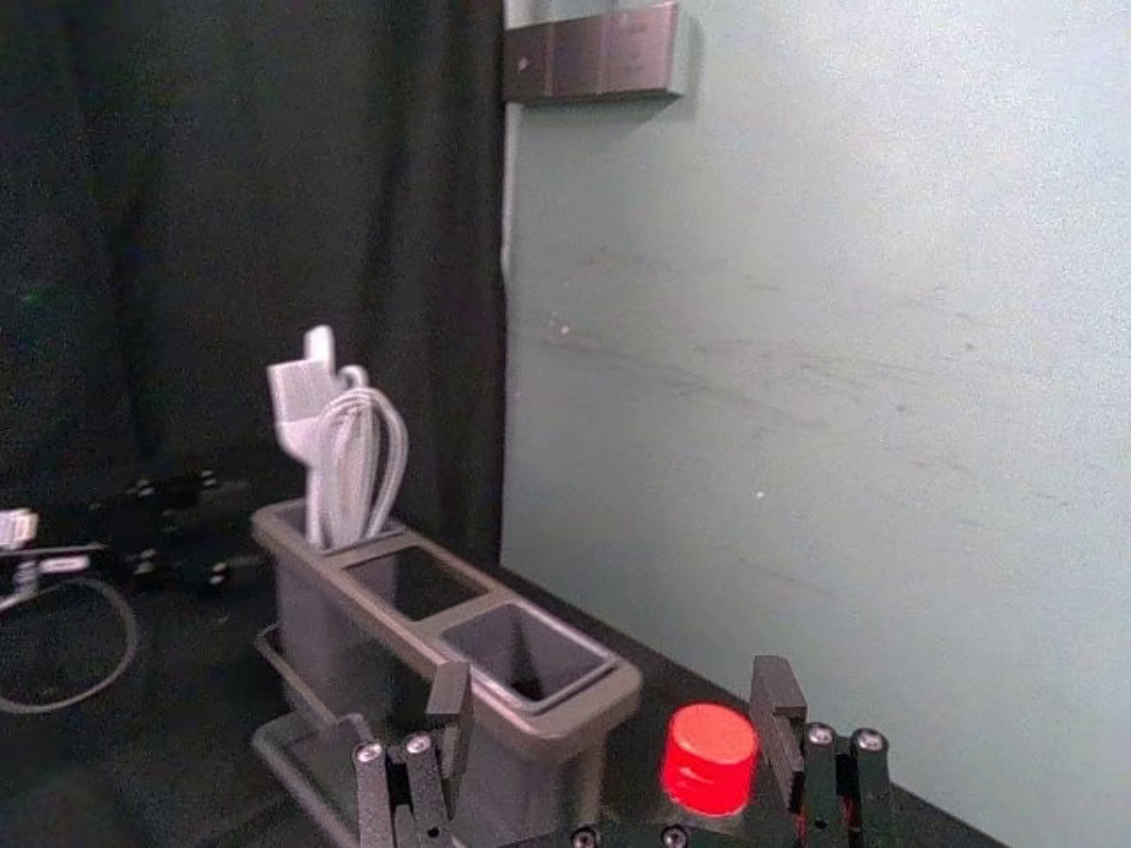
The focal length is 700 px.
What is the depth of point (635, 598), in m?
0.977
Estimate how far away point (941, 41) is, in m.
0.615
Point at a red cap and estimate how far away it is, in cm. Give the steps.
Location: (713, 741)
Opposite edges: (664, 752), (753, 766)
Size in pixels = sqrt((753 - 664)^2 + (766 - 752)^2) = 90 px
Physical size ≈ 2.9 cm
Distance = focal length * physical size / size in pixels = 700 * 2.9 / 90 = 22.6 cm
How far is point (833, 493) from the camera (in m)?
0.759
